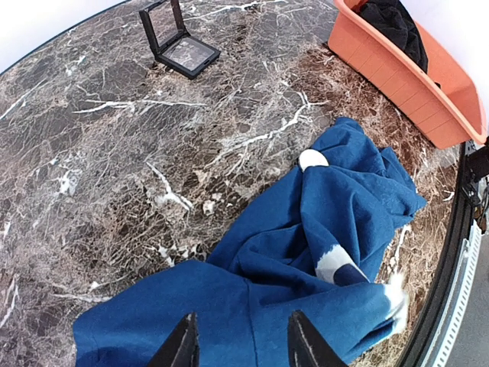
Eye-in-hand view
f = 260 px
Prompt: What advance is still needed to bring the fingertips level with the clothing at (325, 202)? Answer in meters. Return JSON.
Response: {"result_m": 0.180}

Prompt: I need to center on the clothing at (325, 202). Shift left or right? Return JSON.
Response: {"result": "right"}

